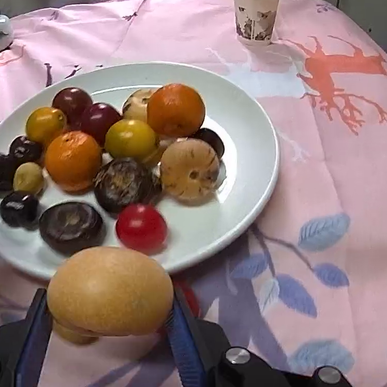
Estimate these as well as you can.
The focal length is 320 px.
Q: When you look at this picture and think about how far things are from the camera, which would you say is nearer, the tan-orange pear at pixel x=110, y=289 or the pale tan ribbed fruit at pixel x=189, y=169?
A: The tan-orange pear
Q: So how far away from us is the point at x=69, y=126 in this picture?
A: 28.0 centimetres
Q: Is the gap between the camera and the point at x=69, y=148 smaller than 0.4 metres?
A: Yes
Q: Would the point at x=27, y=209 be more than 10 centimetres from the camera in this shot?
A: Yes
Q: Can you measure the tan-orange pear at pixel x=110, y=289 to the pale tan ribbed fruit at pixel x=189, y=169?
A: 13.0 centimetres
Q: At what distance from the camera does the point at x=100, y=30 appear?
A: 49.6 centimetres
